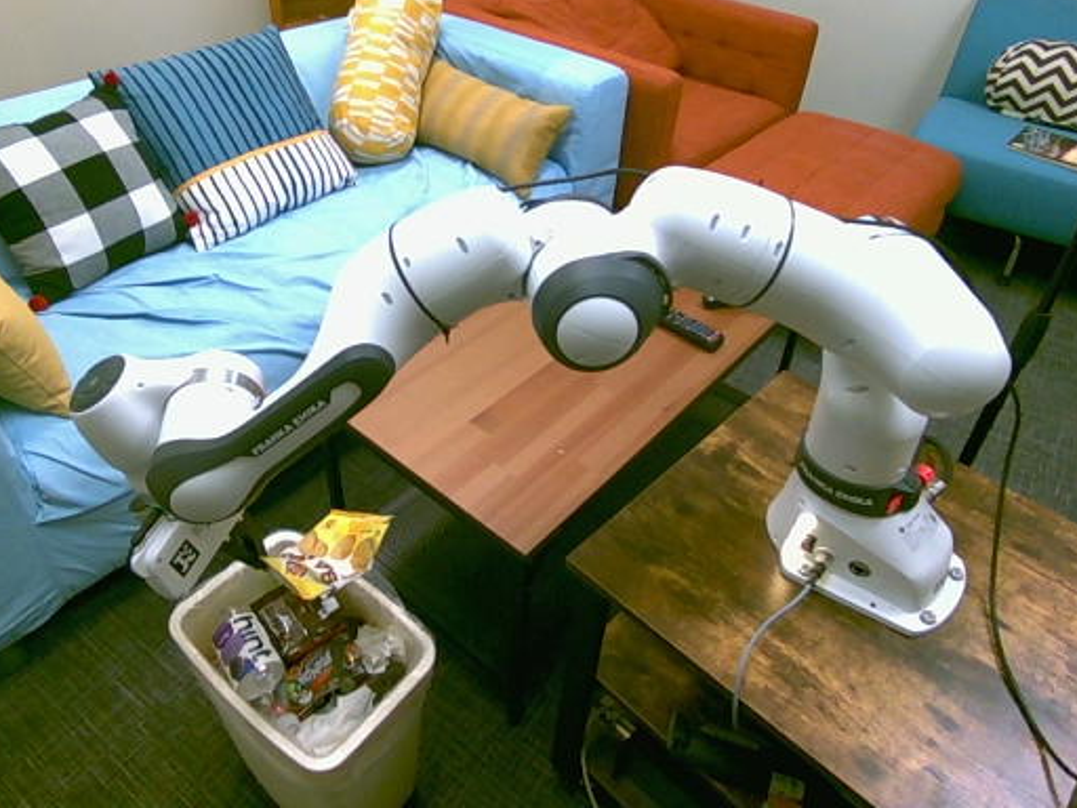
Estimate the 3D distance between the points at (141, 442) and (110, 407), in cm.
5.1
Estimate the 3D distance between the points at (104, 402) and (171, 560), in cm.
20.7
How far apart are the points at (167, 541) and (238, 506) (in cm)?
16.6
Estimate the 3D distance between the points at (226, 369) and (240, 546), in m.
0.272
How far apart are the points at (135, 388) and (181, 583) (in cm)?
24.3
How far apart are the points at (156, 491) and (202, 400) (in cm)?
9.0
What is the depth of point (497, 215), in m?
0.725
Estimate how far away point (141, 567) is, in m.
0.871
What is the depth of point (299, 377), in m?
0.739
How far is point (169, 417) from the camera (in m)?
0.793
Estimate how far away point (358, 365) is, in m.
0.728
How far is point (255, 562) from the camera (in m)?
1.007
